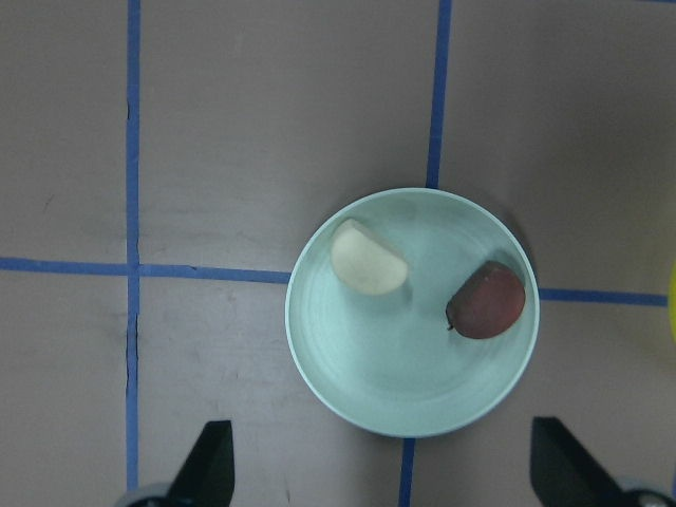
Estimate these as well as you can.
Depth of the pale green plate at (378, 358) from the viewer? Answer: 41.4 cm
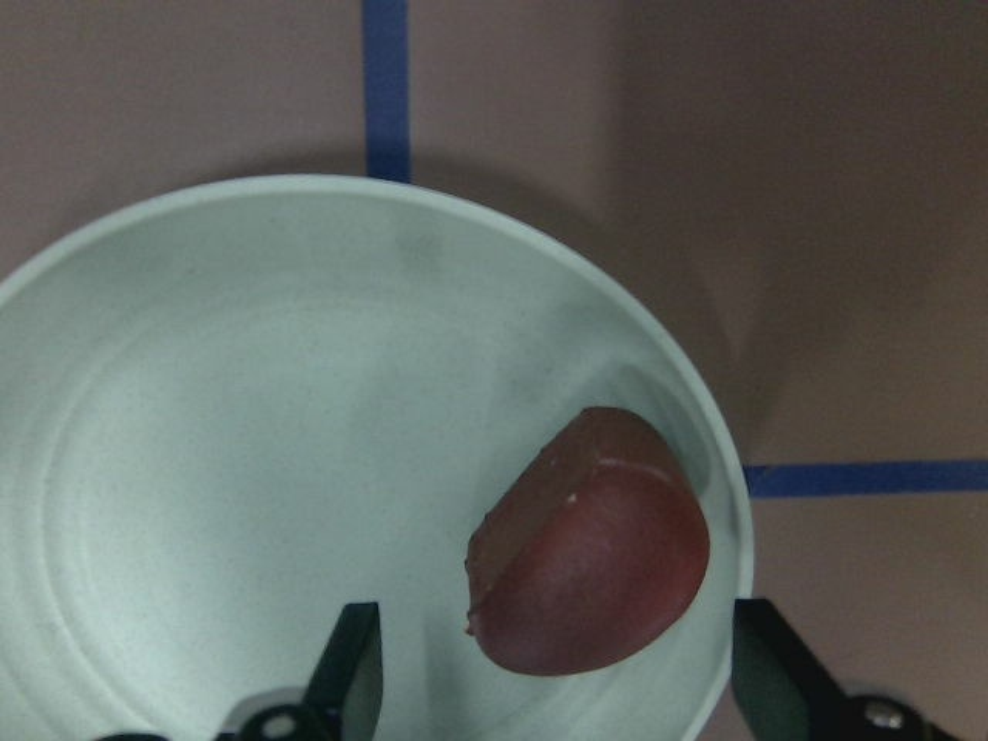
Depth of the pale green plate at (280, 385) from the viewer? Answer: 17.4 cm
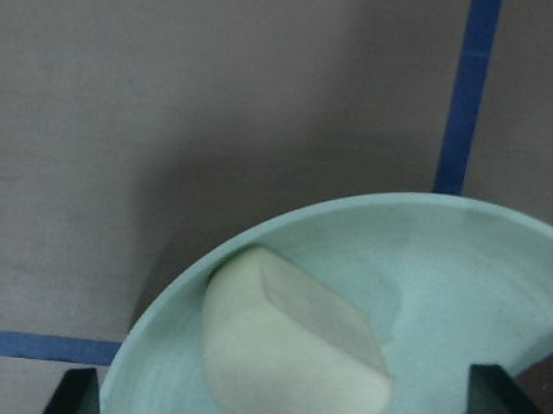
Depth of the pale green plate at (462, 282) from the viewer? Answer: 21.1 cm
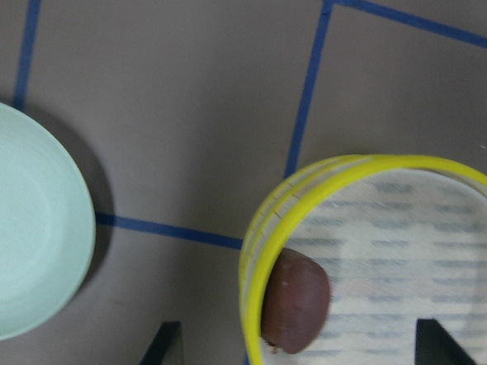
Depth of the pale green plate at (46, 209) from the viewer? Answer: 33.5 cm
